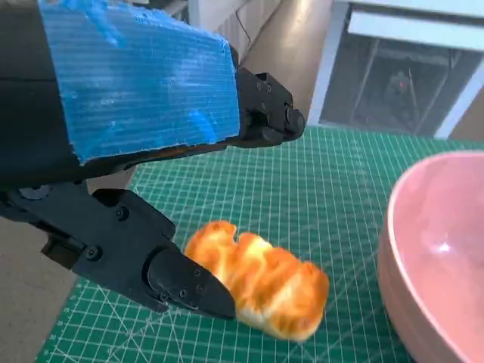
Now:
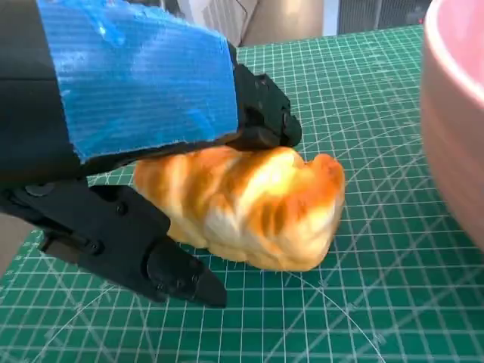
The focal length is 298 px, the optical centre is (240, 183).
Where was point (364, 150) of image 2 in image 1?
[340, 239]
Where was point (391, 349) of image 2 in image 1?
out of view
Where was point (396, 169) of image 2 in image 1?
[360, 260]
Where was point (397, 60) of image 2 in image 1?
[374, 164]
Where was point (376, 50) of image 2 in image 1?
[360, 150]
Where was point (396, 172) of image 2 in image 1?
[359, 262]
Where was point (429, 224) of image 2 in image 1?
[374, 308]
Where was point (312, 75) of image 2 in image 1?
[310, 163]
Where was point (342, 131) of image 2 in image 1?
[327, 220]
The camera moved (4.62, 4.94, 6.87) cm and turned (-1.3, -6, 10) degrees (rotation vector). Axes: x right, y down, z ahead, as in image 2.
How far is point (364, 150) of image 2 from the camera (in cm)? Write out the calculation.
In image 1: (340, 239)
Lens distortion: small
Corrected for the turn = (340, 239) rotated by (1.3, 6, -10) degrees = (384, 213)
Disparity in y = 213 - 150 = 63 px
Pixels from centre = 213 - 183 = 30 px
Depth = (focal length * move down - pixels from centre * move ahead) / disparity = (298 * 4.94 - 30 * 6.87) / 63 = (1472.12 - 206.1) / 63 = 1266.02 / 63 = 20.1 cm
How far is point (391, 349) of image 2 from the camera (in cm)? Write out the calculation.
In image 1: out of view, so can't triangulate
Depth ~ 12.0 cm
